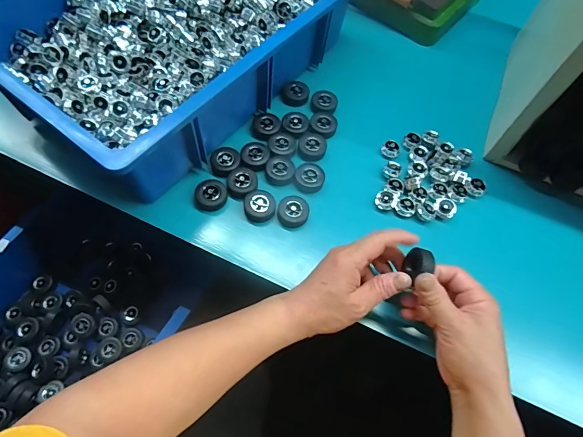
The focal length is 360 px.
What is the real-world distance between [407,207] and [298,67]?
10.76 inches

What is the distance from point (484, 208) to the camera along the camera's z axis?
498 millimetres

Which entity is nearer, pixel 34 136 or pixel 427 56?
pixel 34 136

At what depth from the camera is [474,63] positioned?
26.84 inches

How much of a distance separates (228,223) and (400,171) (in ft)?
0.762

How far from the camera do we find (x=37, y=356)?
0.572 m

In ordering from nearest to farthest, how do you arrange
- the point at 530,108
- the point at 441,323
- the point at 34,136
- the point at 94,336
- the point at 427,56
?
the point at 441,323, the point at 530,108, the point at 34,136, the point at 94,336, the point at 427,56

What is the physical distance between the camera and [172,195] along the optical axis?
445mm

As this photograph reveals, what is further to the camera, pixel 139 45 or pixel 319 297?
pixel 139 45

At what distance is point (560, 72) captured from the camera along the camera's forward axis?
0.382m

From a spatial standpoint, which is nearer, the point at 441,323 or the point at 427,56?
the point at 441,323

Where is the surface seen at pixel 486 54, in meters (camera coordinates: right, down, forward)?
(0.381, -0.320, 0.698)

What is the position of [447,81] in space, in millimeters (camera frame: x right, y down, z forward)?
(285, -249, 654)

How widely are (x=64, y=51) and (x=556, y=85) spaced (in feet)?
1.953

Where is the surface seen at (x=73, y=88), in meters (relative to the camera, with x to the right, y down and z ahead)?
(-0.274, -0.164, 0.455)

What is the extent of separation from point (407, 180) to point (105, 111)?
39.4 centimetres

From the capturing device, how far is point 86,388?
28.5 centimetres

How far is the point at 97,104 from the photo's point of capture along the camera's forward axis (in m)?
0.459

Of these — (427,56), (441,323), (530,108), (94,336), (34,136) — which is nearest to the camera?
(441,323)

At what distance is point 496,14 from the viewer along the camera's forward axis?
0.752m

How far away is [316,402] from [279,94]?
0.451m

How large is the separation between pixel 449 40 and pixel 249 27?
1.407 feet

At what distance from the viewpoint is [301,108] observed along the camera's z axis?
0.532 meters
